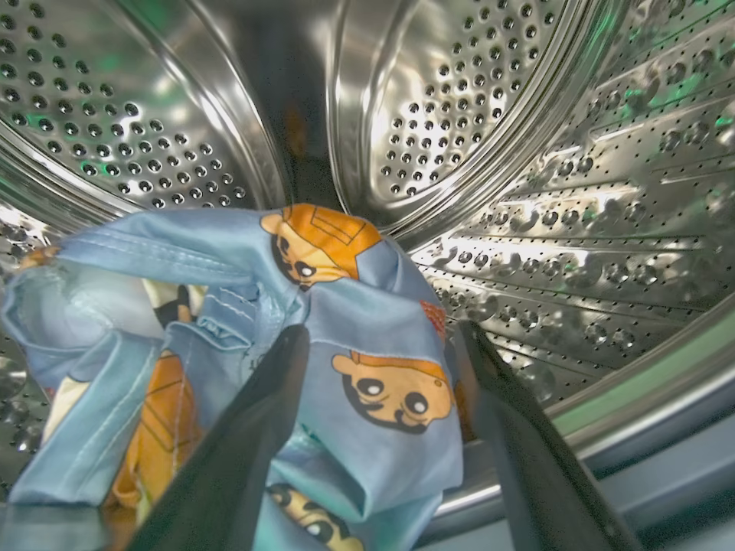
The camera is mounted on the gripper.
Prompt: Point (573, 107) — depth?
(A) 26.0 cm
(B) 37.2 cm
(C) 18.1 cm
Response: (A) 26.0 cm

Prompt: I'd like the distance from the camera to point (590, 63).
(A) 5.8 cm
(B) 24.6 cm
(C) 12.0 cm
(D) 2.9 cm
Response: (B) 24.6 cm

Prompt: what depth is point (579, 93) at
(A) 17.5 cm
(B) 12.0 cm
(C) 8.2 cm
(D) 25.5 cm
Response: (D) 25.5 cm

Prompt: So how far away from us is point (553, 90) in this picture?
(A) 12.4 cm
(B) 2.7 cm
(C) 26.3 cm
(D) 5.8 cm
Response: (C) 26.3 cm

